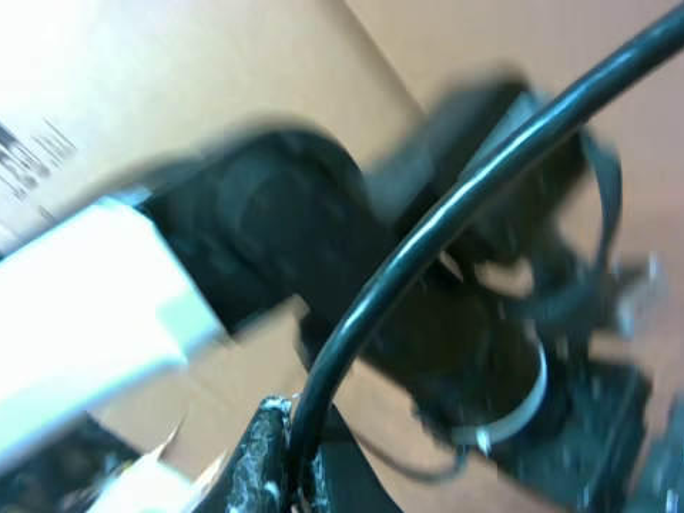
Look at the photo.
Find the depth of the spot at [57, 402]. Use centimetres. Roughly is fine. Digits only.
15

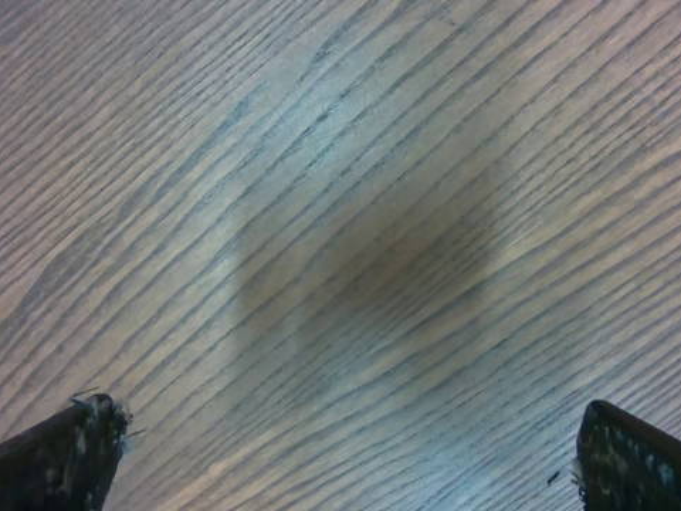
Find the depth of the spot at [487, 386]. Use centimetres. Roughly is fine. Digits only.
20

